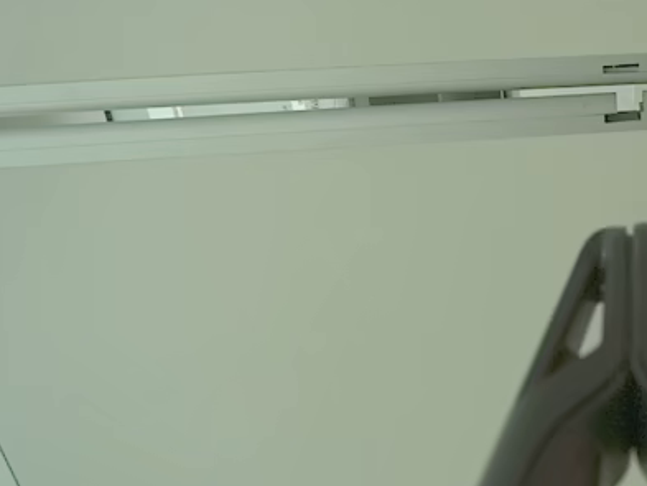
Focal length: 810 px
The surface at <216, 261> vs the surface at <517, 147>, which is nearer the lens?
the surface at <517, 147>

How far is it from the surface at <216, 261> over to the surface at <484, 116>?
19.1 cm

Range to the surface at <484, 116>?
46.3 cm

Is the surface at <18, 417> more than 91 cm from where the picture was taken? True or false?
false

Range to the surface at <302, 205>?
51.7 cm

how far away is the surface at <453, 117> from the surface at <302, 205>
10.7 cm

